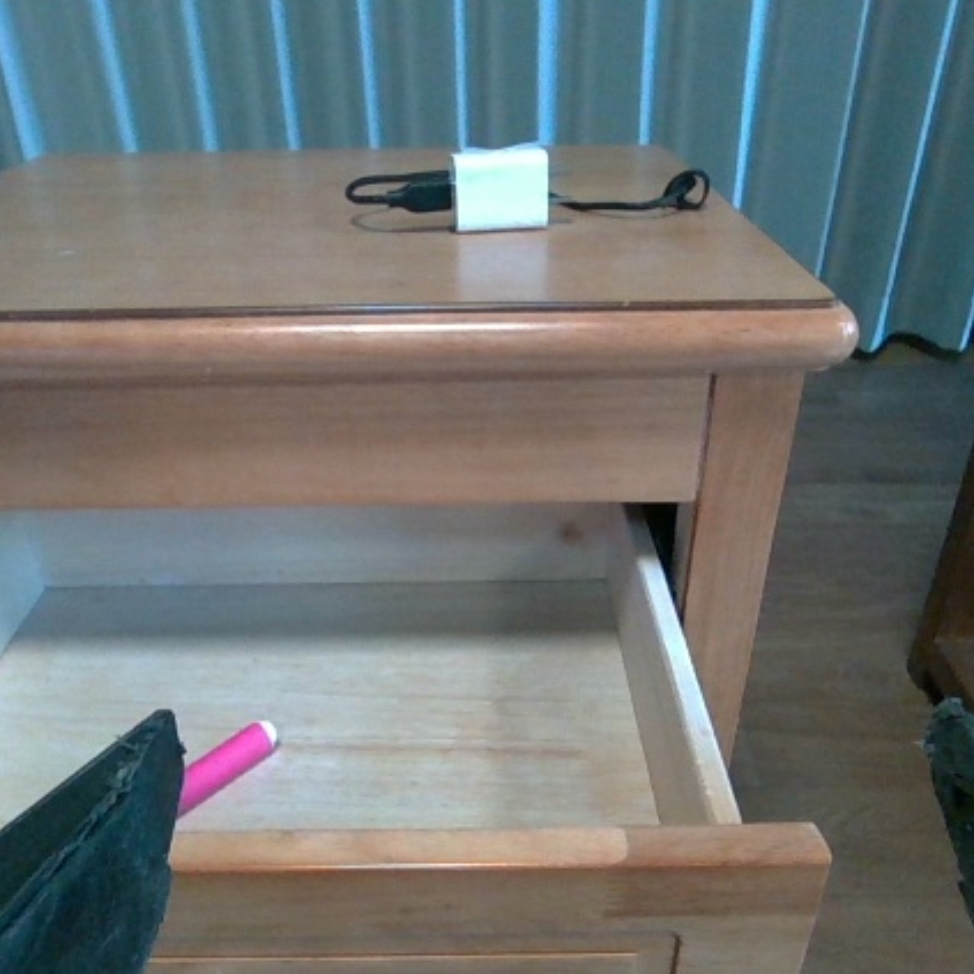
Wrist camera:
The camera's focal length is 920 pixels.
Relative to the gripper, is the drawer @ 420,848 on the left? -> Yes.
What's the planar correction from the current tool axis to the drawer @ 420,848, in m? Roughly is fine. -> Left: 0.02 metres; down: 0.13 metres.
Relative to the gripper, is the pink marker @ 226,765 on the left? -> Yes.
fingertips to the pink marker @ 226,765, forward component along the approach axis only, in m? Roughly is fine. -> 0.24 metres.
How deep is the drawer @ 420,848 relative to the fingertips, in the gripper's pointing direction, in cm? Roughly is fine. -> 10 centimetres.
